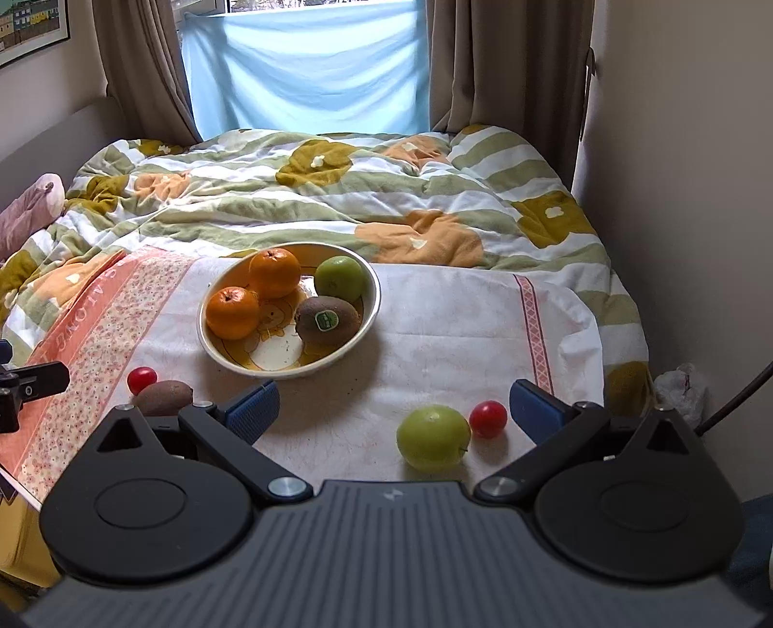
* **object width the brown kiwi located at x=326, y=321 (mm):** 61
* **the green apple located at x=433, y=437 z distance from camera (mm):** 242
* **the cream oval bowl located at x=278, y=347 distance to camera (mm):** 354
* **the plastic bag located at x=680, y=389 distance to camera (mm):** 564
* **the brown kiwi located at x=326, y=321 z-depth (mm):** 328
